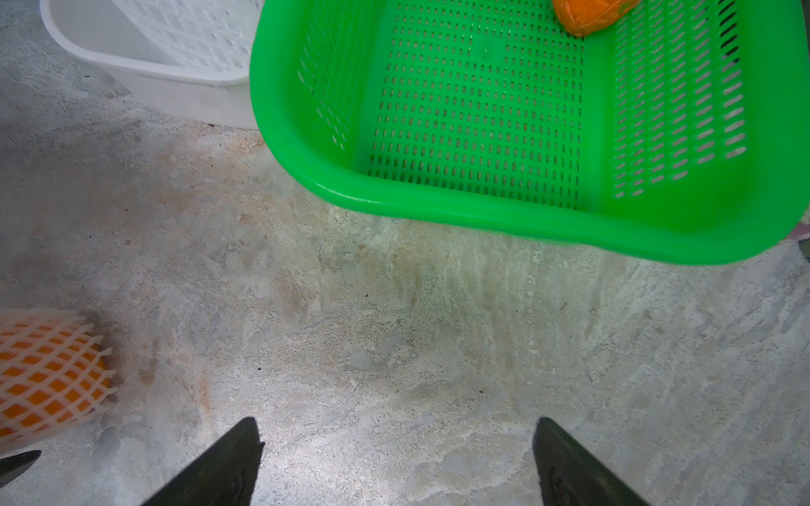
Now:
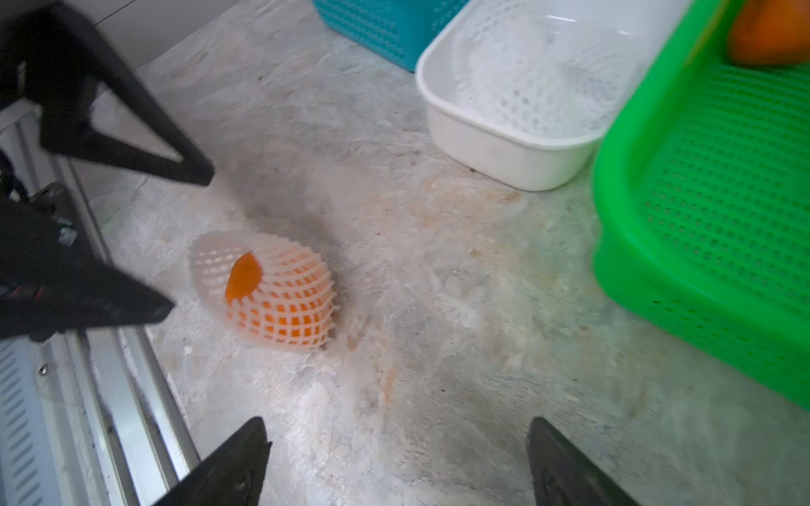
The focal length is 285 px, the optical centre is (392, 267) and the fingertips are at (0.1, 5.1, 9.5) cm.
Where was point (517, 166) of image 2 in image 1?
[237, 109]
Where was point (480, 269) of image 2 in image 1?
[255, 233]
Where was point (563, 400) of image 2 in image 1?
[362, 317]
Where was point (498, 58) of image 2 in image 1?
out of view
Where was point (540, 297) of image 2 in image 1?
[319, 235]
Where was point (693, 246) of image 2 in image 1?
[427, 149]
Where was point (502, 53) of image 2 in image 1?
out of view
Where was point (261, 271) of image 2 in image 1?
out of view
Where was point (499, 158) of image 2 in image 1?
[216, 105]
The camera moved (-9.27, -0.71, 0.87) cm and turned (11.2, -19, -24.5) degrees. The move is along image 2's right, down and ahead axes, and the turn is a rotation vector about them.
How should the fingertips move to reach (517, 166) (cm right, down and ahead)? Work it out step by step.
Match in image 1: (237, 109)
Lens distortion: small
With the camera's turn undone = (237, 109) rotated by (-11.2, 19, 24.5) degrees = (404, 160)
Shift in x = 404 - 517 = -113 px
Pixels from centre = 404 - 392 = 12 px
Depth = (focal length * move right - pixels from centre * move ahead) / shift = (285 * (-9.27) - 12 * 0.87) / (-113) = (-2641.95 - 10.44) / (-113) = -2652.39 / (-113) = 23.5 cm
Right of the camera ~ 10.4 cm
Down from the camera ~ -7.8 cm
From the fingertips = (right, down, depth) - fingertips = (10.4, -7.8, 23.5) - (0.1, 5.1, 9.5) = (10.3, -12.9, 14.0) cm
If I closed now, would that point be between the fingertips? no
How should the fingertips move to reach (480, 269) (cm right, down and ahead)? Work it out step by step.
Match in image 1: (255, 233)
Lens distortion: small
With the camera's turn undone = (255, 233) rotated by (-11.2, 19, 24.5) degrees = (370, 259)
Shift in x = 370 - 480 = -110 px
Pixels from centre = 370 - 392 = -22 px
Depth = (focal length * move right - pixels from centre * move ahead) / shift = (285 * (-9.27) - (-22) * 0.87) / (-110) = (-2641.95 - (-19.14)) / (-110) = -2622.81 / (-110) = 23.8 cm
Right of the camera = (x - centre x) * depth / focal length = (480 - 392) * 23.8 / 285 = 7.3 cm
Down from the camera = (y - centre y) * depth / focal length = (269 - 267) * 23.8 / 285 = 0.2 cm
From the fingertips = (right, down, depth) - fingertips = (7.3, 0.2, 23.8) - (0.1, 5.1, 9.5) = (7.2, -4.9, 14.3) cm
If I closed now, would that point be between the fingertips? no
